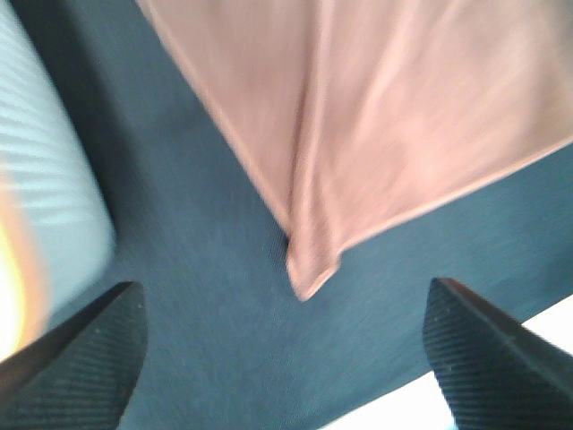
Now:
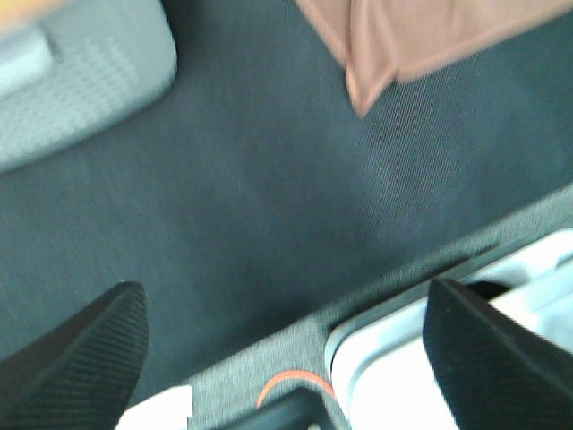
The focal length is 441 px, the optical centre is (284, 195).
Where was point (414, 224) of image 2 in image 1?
[343, 391]
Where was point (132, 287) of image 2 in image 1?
on the gripper
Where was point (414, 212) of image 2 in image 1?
[343, 381]
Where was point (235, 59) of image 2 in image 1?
[181, 238]
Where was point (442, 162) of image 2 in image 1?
[370, 334]
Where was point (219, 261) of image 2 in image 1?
out of view
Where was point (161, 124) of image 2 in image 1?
hidden
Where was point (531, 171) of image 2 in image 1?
hidden
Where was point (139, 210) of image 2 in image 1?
hidden
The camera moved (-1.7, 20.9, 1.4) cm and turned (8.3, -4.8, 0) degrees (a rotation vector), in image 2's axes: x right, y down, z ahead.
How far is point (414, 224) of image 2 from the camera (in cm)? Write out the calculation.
In image 1: (343, 391)
Lens distortion: small
Corrected for the turn = (343, 391) rotated by (-8.3, 4.8, 0) degrees = (388, 477)
Shift in y = 477 - 224 = 253 px
Pixels from centre = 477 - 195 = 282 px
Depth = (focal length * move down - pixels from centre * move ahead) / shift = (441 * 20.9 - 282 * 1.4) / 253 = (9216.9 - 394.8) / 253 = 8822.1 / 253 = 34.9 cm
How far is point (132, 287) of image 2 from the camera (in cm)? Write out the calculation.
In image 1: it moves with the camera, so can't triangulate
Depth ~ 11.0 cm
